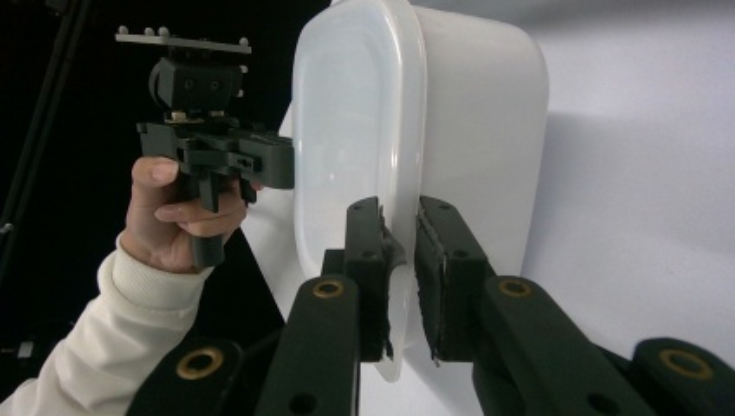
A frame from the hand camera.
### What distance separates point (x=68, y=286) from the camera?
103.5 cm

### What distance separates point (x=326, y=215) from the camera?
19.3 cm

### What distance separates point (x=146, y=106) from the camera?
97.5 cm

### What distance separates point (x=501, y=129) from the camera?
11.5 cm

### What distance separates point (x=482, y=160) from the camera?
11.5 cm

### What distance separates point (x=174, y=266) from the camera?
31.6 cm

